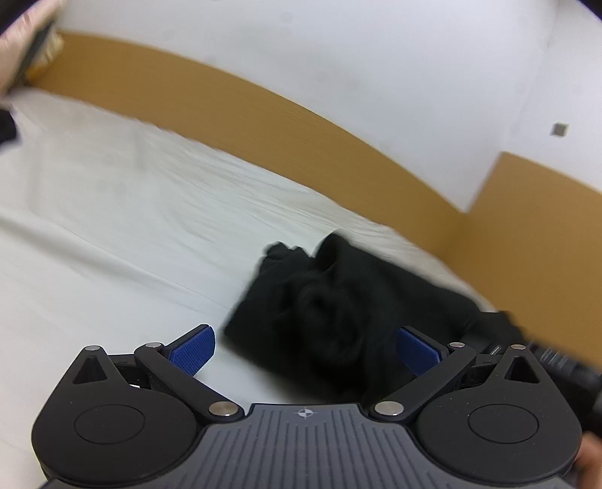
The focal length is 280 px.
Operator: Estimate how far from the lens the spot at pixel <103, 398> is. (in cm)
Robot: 5.2 cm
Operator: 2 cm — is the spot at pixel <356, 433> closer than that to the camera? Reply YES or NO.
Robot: NO
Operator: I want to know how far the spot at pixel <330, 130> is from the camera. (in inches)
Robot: 26.1 in
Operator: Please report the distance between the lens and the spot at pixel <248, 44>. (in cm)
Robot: 57.8 cm
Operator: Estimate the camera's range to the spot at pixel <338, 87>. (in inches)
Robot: 26.5 in
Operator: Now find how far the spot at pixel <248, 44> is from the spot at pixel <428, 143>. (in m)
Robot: 0.615 m
